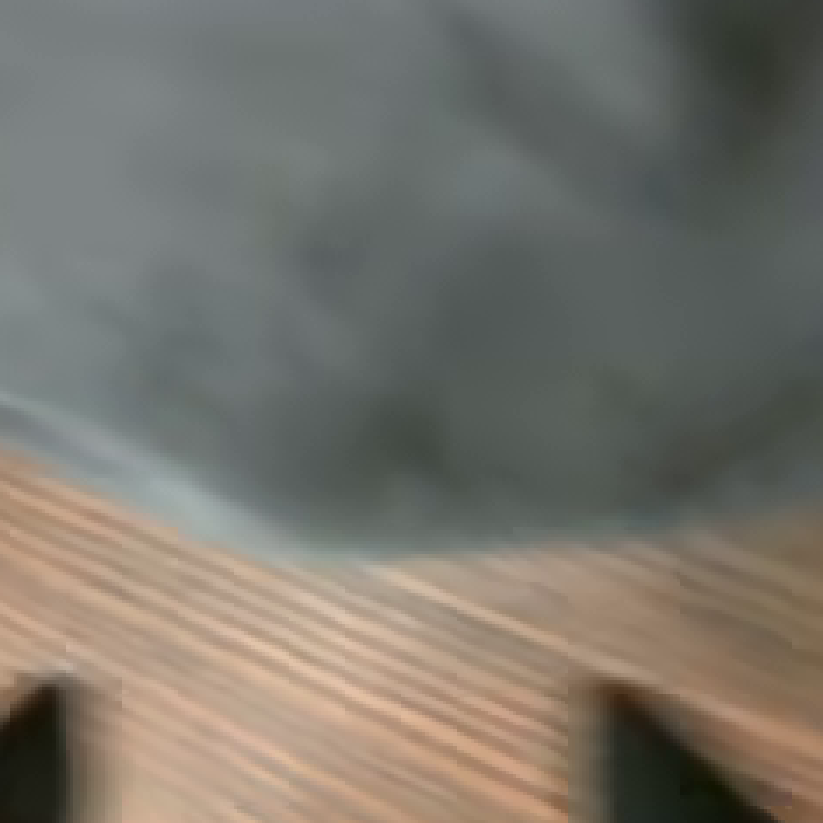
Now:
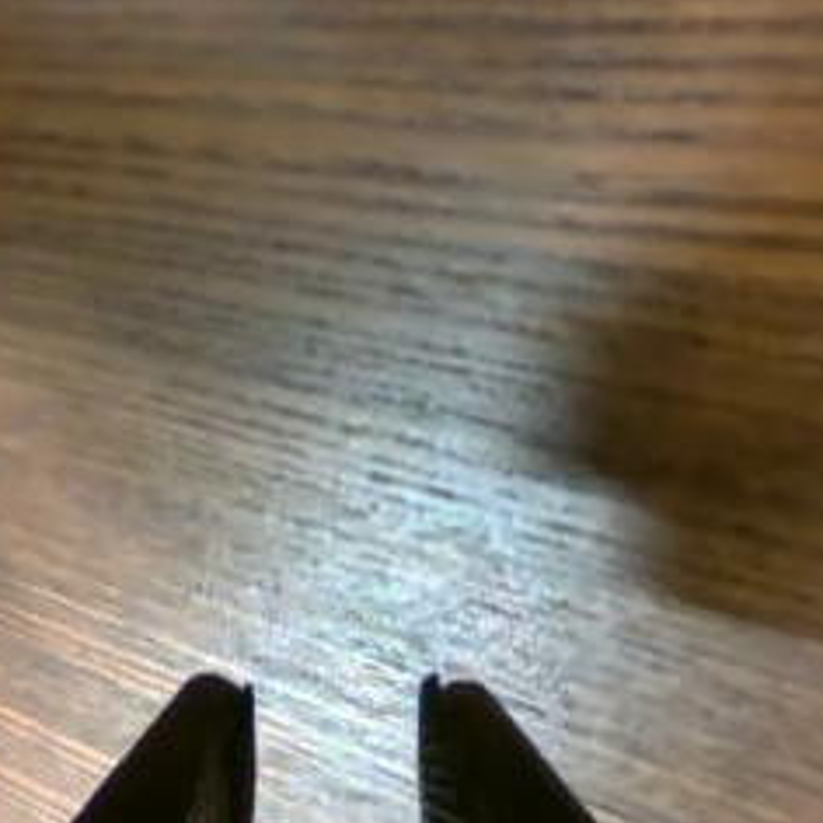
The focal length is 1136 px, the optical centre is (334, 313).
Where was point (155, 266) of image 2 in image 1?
out of view
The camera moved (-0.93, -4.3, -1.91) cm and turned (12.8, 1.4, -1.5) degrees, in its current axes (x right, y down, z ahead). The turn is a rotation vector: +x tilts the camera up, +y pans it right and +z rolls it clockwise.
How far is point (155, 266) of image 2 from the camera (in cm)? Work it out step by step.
Same point in image 1: out of view, so can't triangulate
Depth by eye ≈ 12.5 cm
